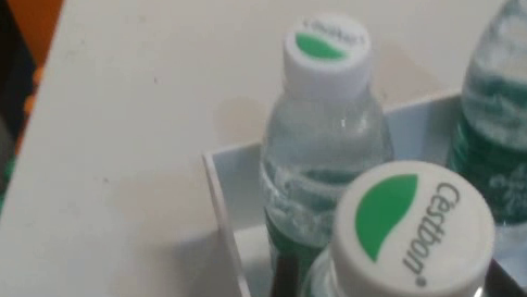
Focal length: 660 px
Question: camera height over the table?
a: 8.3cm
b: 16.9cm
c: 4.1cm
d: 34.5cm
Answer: d

